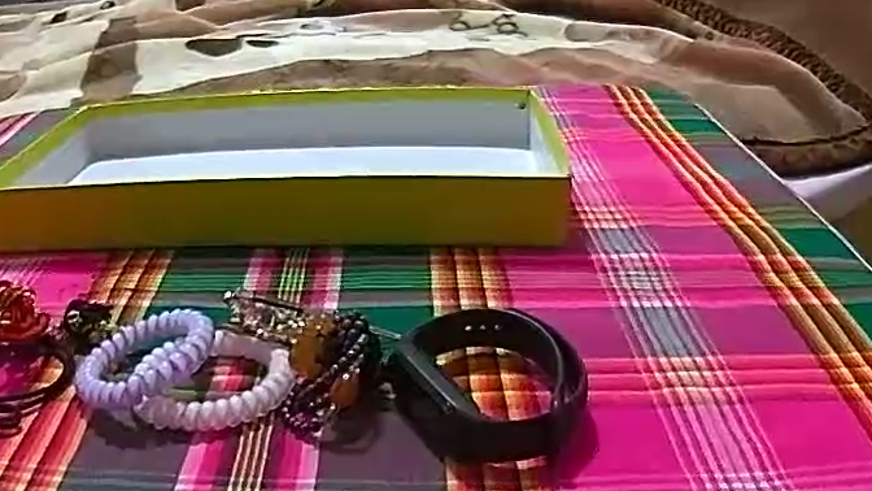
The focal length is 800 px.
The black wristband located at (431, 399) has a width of 2.3 inches.
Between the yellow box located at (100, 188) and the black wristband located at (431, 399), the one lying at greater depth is the yellow box.
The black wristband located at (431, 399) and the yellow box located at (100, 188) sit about 7.9 inches from each other.
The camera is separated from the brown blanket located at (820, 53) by 31.4 inches.
